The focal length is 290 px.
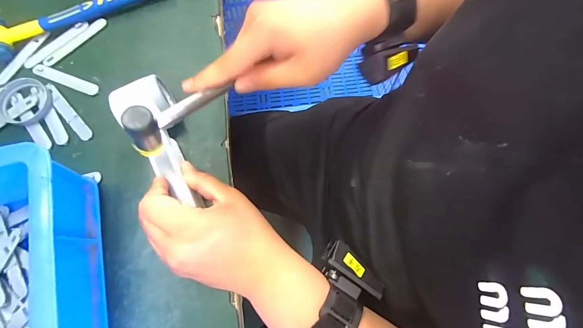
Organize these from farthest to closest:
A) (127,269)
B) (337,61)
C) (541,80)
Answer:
(127,269), (337,61), (541,80)

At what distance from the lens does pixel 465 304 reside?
19.8cm

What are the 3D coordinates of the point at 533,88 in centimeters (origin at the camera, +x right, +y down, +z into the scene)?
(15.8, -4.9, 19.1)

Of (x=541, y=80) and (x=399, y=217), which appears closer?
(x=541, y=80)

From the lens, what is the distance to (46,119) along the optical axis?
0.355 metres

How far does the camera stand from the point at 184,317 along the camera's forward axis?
294 mm

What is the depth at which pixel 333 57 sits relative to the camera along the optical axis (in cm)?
26.6

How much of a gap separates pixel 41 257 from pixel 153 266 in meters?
0.102

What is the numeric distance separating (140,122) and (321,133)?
29.9cm

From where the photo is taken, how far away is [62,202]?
0.281 meters

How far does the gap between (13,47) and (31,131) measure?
0.121 meters

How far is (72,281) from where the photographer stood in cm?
26.4

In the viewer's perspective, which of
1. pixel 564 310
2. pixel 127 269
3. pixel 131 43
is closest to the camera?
pixel 564 310

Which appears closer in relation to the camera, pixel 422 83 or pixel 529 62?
pixel 529 62

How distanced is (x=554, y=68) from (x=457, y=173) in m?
0.093

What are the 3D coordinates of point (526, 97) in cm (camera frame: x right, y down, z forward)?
(15.6, -4.4, 19.4)

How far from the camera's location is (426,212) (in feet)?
0.844

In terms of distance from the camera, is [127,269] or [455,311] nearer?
[455,311]

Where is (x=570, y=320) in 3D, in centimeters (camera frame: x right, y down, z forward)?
(14.1, 7.9, 14.8)

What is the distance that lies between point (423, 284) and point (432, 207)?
6.5 cm

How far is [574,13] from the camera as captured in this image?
0.175m

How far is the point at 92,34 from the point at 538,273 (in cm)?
52.1

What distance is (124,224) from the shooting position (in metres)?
0.321
